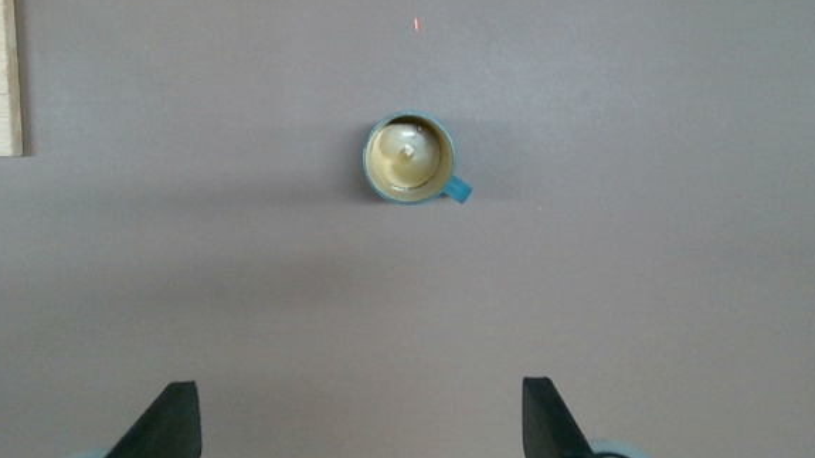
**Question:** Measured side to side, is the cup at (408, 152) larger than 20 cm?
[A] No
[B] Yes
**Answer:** A

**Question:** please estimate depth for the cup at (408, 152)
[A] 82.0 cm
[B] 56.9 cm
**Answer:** B

